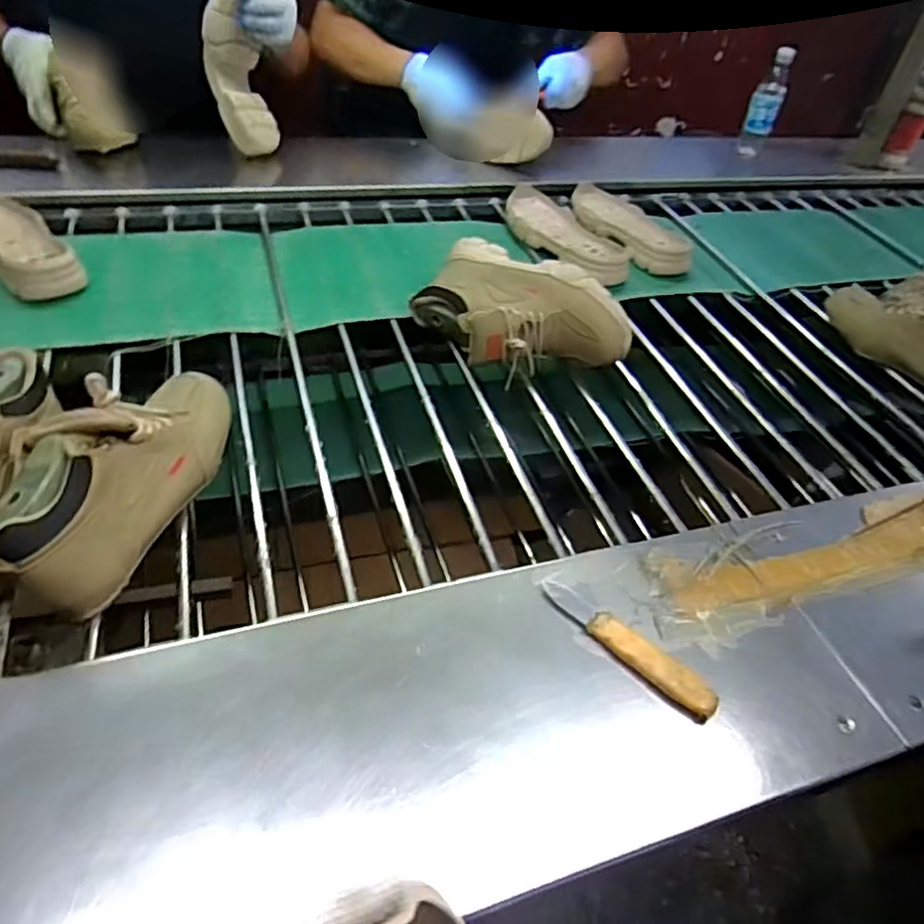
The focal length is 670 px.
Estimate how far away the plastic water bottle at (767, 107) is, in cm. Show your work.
Edges: (787, 45), (746, 157)
Real size ≈ 25.2 cm
Size in pixels = √((787 − 746)² + (157 − 45)²) = 119 px
Depth = focal length × real size ÷ size in pixels = 670 × 25.2 ÷ 119 = 141.9 cm
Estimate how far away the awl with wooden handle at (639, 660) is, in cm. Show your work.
Edges: (541, 581), (716, 713)
Real size ≈ 17.6 cm
Size in pixels = √((716 − 541)² + (713 − 581)²) = 219 px
Depth = focal length × real size ÷ size in pixels = 670 × 17.6 ÷ 219 = 53.8 cm
